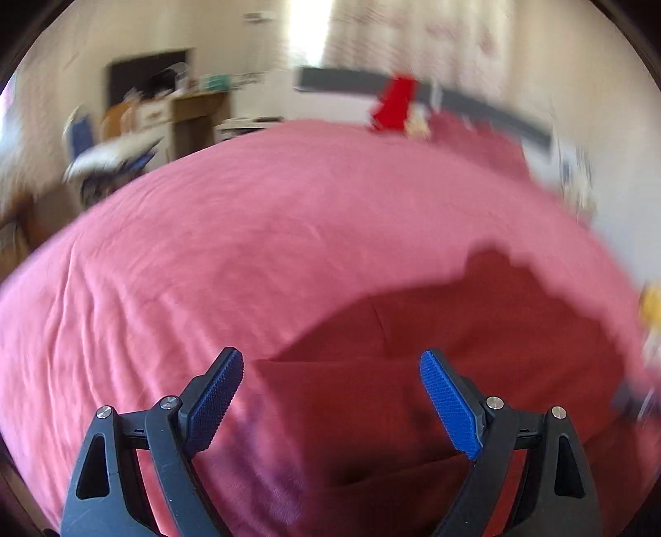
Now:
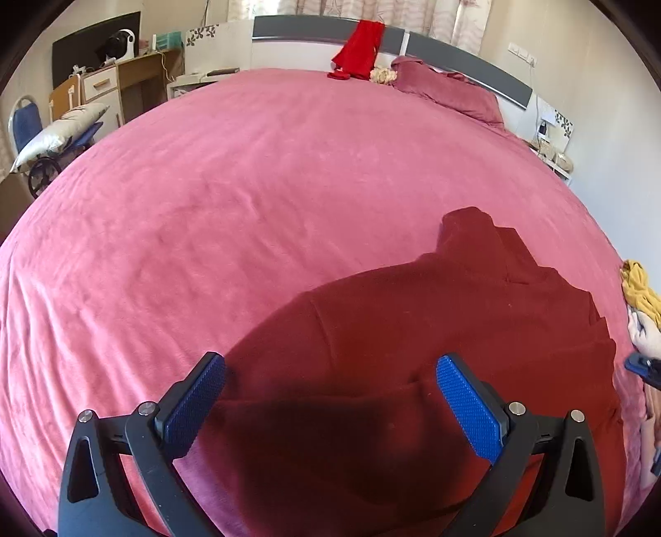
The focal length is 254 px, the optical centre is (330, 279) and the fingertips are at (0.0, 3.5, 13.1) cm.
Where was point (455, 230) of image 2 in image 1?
[477, 265]
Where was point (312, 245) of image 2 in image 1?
[367, 267]
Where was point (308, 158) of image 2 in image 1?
[359, 204]
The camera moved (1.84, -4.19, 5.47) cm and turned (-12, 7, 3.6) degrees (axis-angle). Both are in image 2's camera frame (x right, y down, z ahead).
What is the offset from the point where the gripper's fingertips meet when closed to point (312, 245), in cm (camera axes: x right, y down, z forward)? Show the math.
In image 1: (367, 267)
Lens distortion: small
With the camera's turn undone = (367, 267) rotated by (12, -7, -3.6) degrees = (334, 211)
Parallax in y = 211 - 245 = -34 px
Pixels from centre = 211 - 279 = -68 px
Depth = (focal length * move down - pixels from centre * move ahead) / parallax = (254 * (-4.19) - (-68) * 5.47) / (-34) = (-1064.26 - (-371.96)) / (-34) = -692.3 / (-34) = 20.4 cm
Right of the camera = (x - centre x) * depth / focal length = (312 - 330) * 20.4 / 254 = -1.4 cm
Down from the camera = (y - centre y) * depth / focal length = (245 - 279) * 20.4 / 254 = -2.7 cm
From the fingertips = (right, down, depth) - fingertips = (-1.4, -2.7, 20.4) - (0.0, 3.5, 13.1) = (-1.4, -6.2, 7.3) cm
Between the fingers? no
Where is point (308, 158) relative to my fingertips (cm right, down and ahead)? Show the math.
In image 1: (359, 204)
Lens distortion: too large to triangulate
Depth: about 30.4 cm
Right of the camera: about -2.9 cm
Down from the camera: about -15.7 cm
From the fingertips = (right, down, depth) - fingertips = (-2.9, -15.7, 30.4) - (0.0, 3.5, 13.1) = (-2.9, -19.2, 17.3) cm
Between the fingers? no
